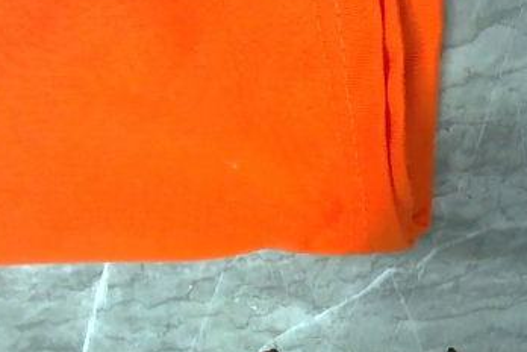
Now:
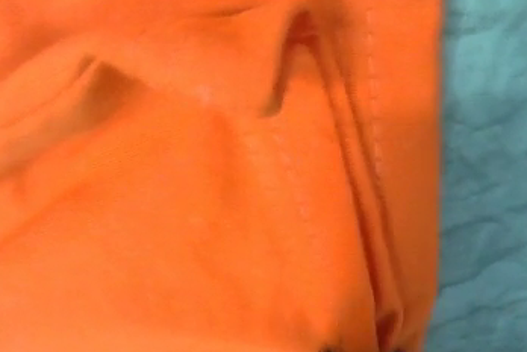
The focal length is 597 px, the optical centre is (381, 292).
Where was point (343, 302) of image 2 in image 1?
[352, 41]
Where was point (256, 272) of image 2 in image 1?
[277, 6]
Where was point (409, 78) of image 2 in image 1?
out of view
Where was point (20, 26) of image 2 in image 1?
out of view
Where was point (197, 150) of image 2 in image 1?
out of view
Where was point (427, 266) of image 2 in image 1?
[430, 16]
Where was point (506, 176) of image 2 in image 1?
out of view
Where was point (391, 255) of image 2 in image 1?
out of view
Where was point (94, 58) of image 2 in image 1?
out of view
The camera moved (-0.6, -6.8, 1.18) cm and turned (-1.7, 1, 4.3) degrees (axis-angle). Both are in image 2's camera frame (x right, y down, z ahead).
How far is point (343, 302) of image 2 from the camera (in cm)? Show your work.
Match in image 1: (352, 41)
Lens distortion: small
Corrected for the turn = (352, 41) rotated by (1.7, -1, -4.3) degrees = (321, 23)
Parallax in y = 23 − 302 = -279 px
Pixels from centre = 23 − 292 = -269 px
Depth = (focal length × move down − pixels from centre × move ahead) ÷ parallax = (597 × (-6.8) − (-269) × 1.18) ÷ (-279) = (-4059.6 − (-317.42)) ÷ (-279) = -3742.18 ÷ (-279) = 13.4 cm
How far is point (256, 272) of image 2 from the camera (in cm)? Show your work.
Match in image 1: (277, 6)
Lens distortion: small
Corrected for the turn = (277, 6) rotated by (1.7, -1, -4.3) degrees = (242, -8)
Parallax in y = -8 − 272 = -280 px
Pixels from centre = -8 − 292 = -300 px
Depth = (focal length × move down − pixels from centre × move ahead) ÷ parallax = (597 × (-6.8) − (-300) × 1.18) ÷ (-280) = (-4059.6 − (-354)) ÷ (-280) = -3705.6 ÷ (-280) = 13.2 cm
